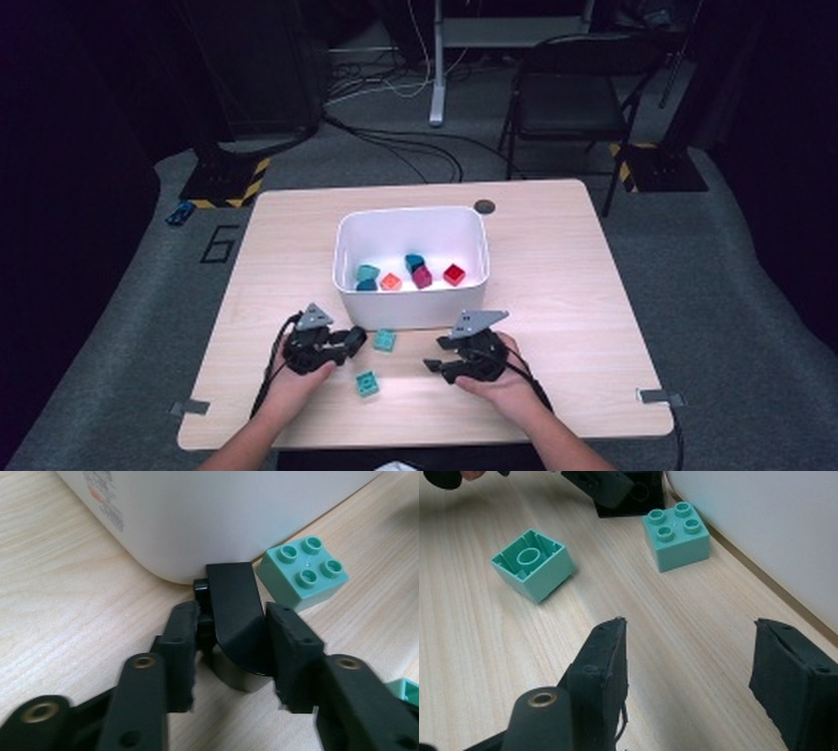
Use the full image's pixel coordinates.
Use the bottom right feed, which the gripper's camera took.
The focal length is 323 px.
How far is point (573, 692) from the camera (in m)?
0.069
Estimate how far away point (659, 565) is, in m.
0.186
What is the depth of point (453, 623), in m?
0.186
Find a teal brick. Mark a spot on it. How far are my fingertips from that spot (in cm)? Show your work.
Where the fingertips would meet: pixel (688, 640), depth ~ 11.2 cm
Teal brick: pixel (677, 536), depth ~ 18.0 cm
Ahead = object depth - fingertip depth = 18.0 - 11.2 = 6.8 cm
Right of the fingertips ~ -0.1 cm
Down from the fingertips ~ -5.4 cm
Distance = sqrt(ahead**2 + right**2 + down**2) = sqrt(6.8**2 + (-0.1)**2 + (-5.4)**2) = 8.7 cm
